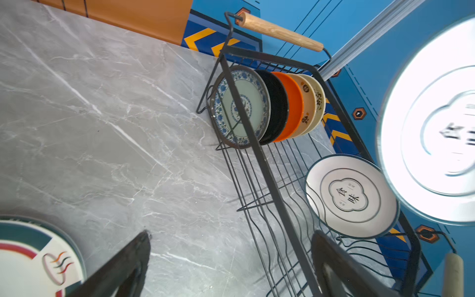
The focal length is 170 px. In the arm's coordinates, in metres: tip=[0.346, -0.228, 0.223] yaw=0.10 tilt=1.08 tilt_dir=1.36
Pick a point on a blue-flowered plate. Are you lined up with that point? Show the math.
Blue-flowered plate: pixel (248, 81)
Going straight down, the gripper lands at: (159, 248)
Gap right in the picture ≈ 0.080 m
Gap up in the picture ≈ 0.248 m
Picture right, in the arm's axes = (cos(yaw), sin(yaw)) = (cos(0.10), sin(0.10)) = (0.995, 0.100)
Picture up, in the arm's axes = (-sin(yaw), cos(yaw)) = (-0.100, 0.995)
Move = gap right × picture right + gap up × picture up = 0.080 × (0.995, 0.100) + 0.248 × (-0.100, 0.995) = (0.055, 0.255) m
New position = tip + move = (0.346, -0.228) + (0.055, 0.255) = (0.401, 0.027) m
Distance to move = √(0.055² + 0.255²) = 0.261 m
Lined up (within 0.02 m)? 0.261 ≥ 0.02, so no
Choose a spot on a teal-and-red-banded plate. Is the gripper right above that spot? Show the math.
Teal-and-red-banded plate: pixel (42, 263)
Going straight down, the gripper lands at: (159, 248)
Gap right in the picture ≈ -0.118 m
Gap up in the picture ≈ -0.013 m
Picture right, in the arm's axes = (cos(yaw), sin(yaw)) = (cos(0.10), sin(0.10)) = (0.995, 0.100)
Picture up, in the arm's axes = (-sin(yaw), cos(yaw)) = (-0.100, 0.995)
Move = gap right × picture right + gap up × picture up = -0.118 × (0.995, 0.100) + (-0.013) × (-0.100, 0.995) = (-0.116, -0.025) m
New position = tip + move = (0.346, -0.228) + (-0.116, -0.025) = (0.230, -0.253) m
Distance to move = √((-0.116)² + (-0.025)²) = 0.119 m
Lined up (within 0.02 m)? 0.119 ≥ 0.02, so no
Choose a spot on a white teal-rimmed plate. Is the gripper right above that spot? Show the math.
White teal-rimmed plate: pixel (353, 201)
Going straight down, the gripper lands at: (159, 248)
Gap right in the picture ≈ 0.381 m
Gap up in the picture ≈ 0.082 m
Picture right, in the arm's axes = (cos(yaw), sin(yaw)) = (cos(0.10), sin(0.10)) = (0.995, 0.100)
Picture up, in the arm's axes = (-sin(yaw), cos(yaw)) = (-0.100, 0.995)
Move = gap right × picture right + gap up × picture up = 0.381 × (0.995, 0.100) + 0.082 × (-0.100, 0.995) = (0.371, 0.120) m
New position = tip + move = (0.346, -0.228) + (0.371, 0.120) = (0.717, -0.108) m
Distance to move = √(0.371² + 0.120²) = 0.390 m
Lined up (within 0.02 m)? 0.390 ≥ 0.02, so no
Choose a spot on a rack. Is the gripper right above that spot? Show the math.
Rack: pixel (268, 169)
Going straight down, the gripper lands at: (159, 248)
Gap right in the picture ≈ 0.085 m
Gap up in the picture ≈ 0.078 m
Picture right, in the arm's axes = (cos(yaw), sin(yaw)) = (cos(0.10), sin(0.10)) = (0.995, 0.100)
Picture up, in the arm's axes = (-sin(yaw), cos(yaw)) = (-0.100, 0.995)
Move = gap right × picture right + gap up × picture up = 0.085 × (0.995, 0.100) + 0.078 × (-0.100, 0.995) = (0.077, 0.086) m
New position = tip + move = (0.346, -0.228) + (0.077, 0.086) = (0.423, -0.142) m
Distance to move = √(0.077² + 0.086²) = 0.115 m
Lined up (within 0.02 m)? 0.115 ≥ 0.02, so no
